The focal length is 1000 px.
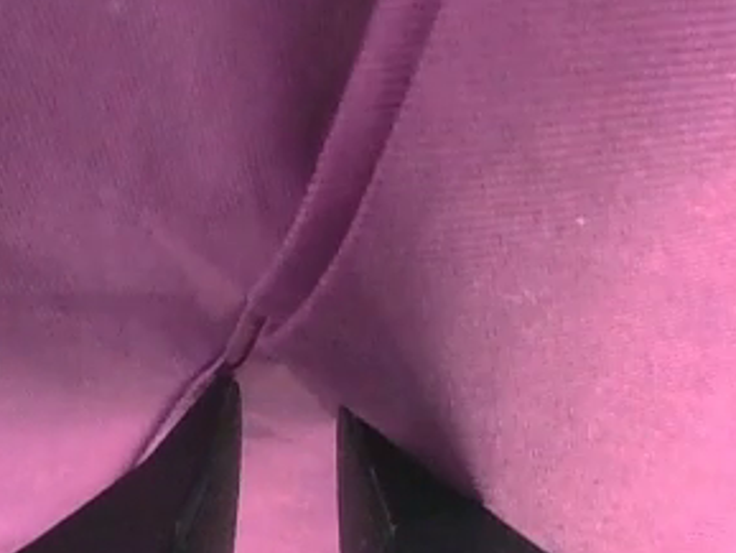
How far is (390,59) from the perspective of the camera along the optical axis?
10.4cm

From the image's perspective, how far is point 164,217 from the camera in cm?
11.7

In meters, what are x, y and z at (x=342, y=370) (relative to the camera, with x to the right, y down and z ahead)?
(-0.004, 0.013, 0.135)

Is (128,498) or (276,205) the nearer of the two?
(128,498)

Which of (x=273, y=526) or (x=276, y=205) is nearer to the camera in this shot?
(x=276, y=205)

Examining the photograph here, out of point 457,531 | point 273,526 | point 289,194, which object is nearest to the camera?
point 457,531

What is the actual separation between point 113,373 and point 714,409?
87mm

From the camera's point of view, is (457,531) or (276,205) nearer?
(457,531)

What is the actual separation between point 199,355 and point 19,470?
0.035 meters

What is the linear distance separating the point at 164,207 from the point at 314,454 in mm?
53

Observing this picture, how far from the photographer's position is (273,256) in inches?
4.87

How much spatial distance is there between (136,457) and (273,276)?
0.139 ft

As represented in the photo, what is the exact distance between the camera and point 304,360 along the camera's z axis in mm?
134

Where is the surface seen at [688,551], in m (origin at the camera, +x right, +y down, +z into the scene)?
(0.056, 0.048, 0.177)

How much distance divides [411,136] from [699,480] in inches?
3.38

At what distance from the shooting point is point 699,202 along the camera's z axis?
0.119 metres

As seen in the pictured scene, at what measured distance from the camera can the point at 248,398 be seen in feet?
0.464

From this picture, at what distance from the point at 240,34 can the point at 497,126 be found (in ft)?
0.096

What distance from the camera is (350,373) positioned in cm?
13.5

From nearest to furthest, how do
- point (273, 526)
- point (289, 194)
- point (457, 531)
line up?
1. point (457, 531)
2. point (289, 194)
3. point (273, 526)

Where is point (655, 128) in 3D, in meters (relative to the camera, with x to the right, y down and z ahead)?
(0.031, -0.016, 0.110)

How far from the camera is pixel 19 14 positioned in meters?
0.095

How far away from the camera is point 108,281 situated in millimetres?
122
